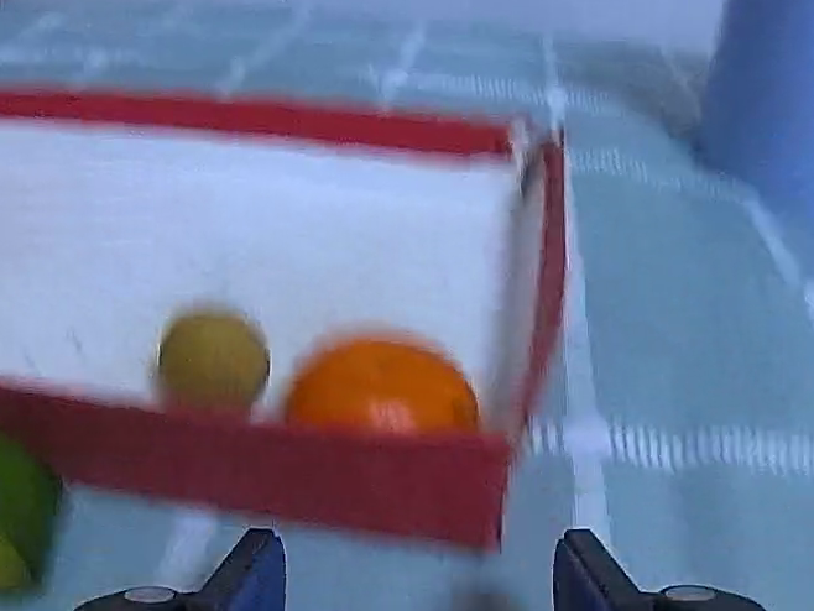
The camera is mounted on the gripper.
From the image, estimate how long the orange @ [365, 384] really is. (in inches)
Around 1.6 in

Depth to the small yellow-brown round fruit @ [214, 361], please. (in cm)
Around 22.3 cm

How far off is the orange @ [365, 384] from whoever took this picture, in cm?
Around 20.3 cm

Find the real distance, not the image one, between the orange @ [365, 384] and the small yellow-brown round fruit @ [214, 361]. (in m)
Around 0.043 m

